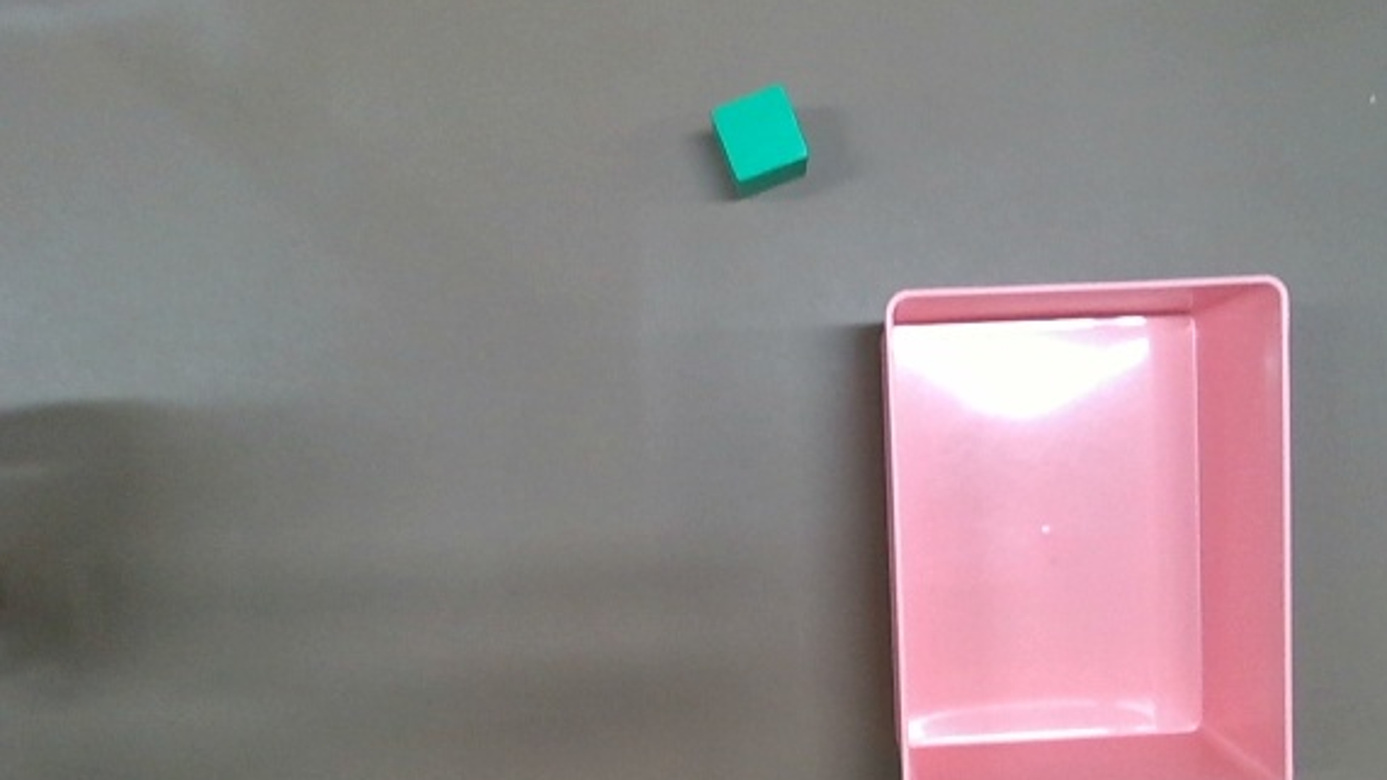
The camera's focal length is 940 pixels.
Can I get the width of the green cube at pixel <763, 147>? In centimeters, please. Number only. 5.0
